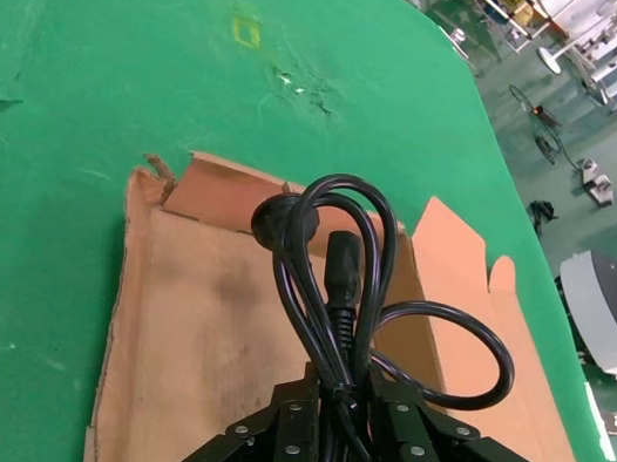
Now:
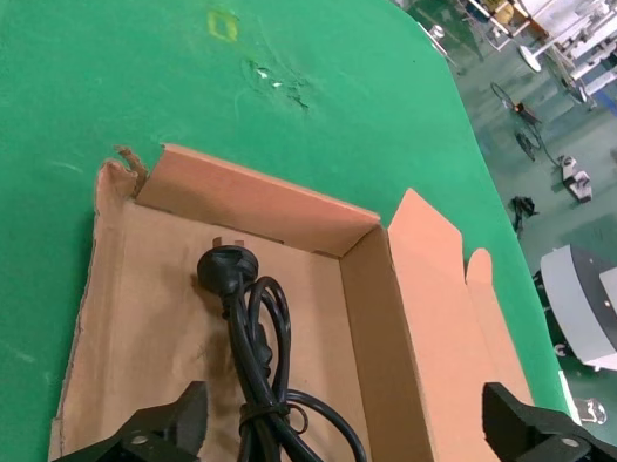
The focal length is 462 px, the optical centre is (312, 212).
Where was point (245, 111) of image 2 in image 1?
[269, 118]
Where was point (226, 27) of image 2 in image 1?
[250, 33]
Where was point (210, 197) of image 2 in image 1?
[236, 205]
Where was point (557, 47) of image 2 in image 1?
[577, 48]
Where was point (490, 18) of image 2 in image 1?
[509, 19]
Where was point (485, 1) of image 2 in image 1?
[503, 3]
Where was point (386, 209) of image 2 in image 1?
[409, 217]
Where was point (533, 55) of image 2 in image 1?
[552, 57]
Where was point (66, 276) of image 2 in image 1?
[95, 283]
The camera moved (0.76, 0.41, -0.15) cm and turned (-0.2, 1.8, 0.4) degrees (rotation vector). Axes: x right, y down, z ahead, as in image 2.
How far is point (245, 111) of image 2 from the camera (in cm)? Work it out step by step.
Same point in image 1: (269, 118)
Lens distortion: small
Without the rotation = (269, 118) rotated by (0.2, -1.8, -0.4) degrees = (254, 116)
Disparity in x = 254 - 245 = 9 px, too small to triangulate
Depth by eye: about 41.0 cm
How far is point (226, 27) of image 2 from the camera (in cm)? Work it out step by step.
Same point in image 1: (250, 33)
Lens distortion: small
Without the rotation = (250, 33) rotated by (0.2, -1.8, -0.4) degrees = (234, 31)
Disparity in x = 234 - 226 = 8 px, too small to triangulate
Depth by eye: about 45.7 cm
